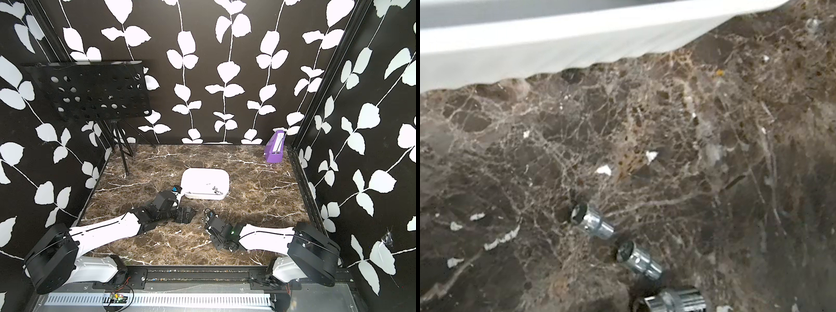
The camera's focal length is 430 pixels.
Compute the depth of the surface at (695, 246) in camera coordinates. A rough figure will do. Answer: Somewhere near 224 millimetres.
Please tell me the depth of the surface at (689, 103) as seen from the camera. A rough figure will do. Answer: That's 248 millimetres.
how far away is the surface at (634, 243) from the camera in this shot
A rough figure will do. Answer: Around 201 millimetres.
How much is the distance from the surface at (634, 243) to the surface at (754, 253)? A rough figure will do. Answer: About 76 millimetres, straight-line.
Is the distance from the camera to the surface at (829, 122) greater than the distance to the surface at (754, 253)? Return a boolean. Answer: True
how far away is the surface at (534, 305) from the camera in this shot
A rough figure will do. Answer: 168 millimetres.
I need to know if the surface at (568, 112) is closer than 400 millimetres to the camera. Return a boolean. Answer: True
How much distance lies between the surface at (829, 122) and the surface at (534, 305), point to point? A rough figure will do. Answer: Approximately 225 millimetres.
